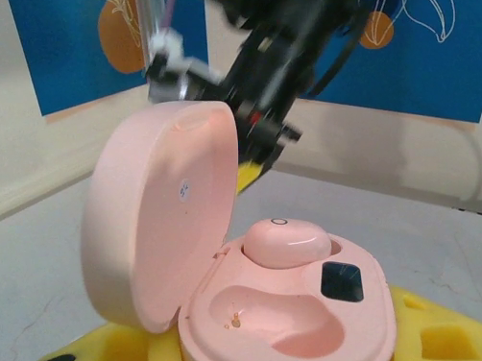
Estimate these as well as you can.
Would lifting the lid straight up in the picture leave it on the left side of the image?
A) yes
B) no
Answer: A) yes
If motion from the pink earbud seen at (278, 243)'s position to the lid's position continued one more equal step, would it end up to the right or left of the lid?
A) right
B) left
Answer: B) left
